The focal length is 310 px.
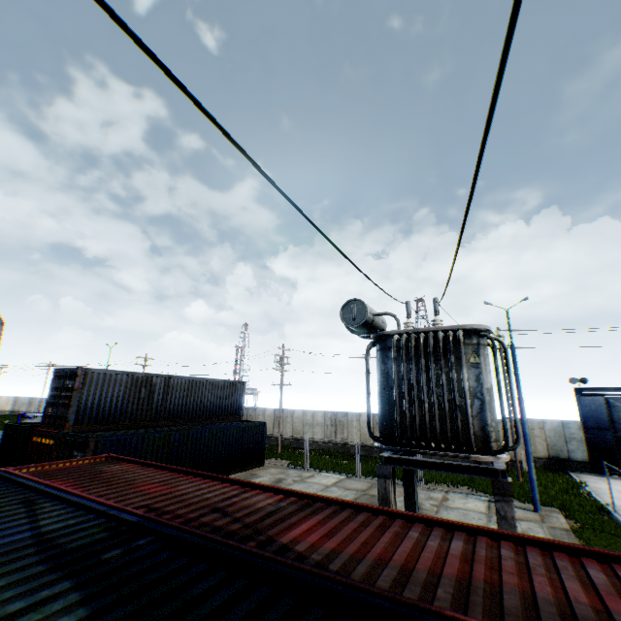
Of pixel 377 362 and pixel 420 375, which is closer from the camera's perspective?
pixel 420 375

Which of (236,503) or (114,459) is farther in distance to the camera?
(114,459)

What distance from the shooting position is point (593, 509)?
1441 centimetres

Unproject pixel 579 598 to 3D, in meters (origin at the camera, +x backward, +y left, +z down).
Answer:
(-3.19, -2.76, 2.95)

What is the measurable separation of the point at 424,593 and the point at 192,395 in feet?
65.5

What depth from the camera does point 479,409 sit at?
6688 mm

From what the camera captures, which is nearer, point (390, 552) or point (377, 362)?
point (390, 552)

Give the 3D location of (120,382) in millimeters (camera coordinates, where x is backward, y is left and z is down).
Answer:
(-16891, 10319, 3932)

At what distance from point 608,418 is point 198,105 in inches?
1281

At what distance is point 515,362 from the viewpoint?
16.1 m

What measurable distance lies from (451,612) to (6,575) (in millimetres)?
4585

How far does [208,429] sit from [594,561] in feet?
58.7

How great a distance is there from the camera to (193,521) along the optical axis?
4.87 metres

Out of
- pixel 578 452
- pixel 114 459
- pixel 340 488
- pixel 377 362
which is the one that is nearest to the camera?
pixel 377 362

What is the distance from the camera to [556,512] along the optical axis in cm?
1430

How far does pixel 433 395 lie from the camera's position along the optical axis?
666cm

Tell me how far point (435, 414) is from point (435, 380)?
0.70m

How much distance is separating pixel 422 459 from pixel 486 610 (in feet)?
11.2

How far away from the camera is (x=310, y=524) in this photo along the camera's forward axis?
4.88m

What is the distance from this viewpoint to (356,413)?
2902cm

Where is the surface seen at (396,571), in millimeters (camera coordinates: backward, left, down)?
(-3588, -992, 3022)

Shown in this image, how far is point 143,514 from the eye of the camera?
480 centimetres

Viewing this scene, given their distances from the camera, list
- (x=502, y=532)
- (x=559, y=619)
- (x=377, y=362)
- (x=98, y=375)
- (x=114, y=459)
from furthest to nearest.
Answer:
(x=98, y=375) > (x=114, y=459) > (x=377, y=362) > (x=502, y=532) > (x=559, y=619)
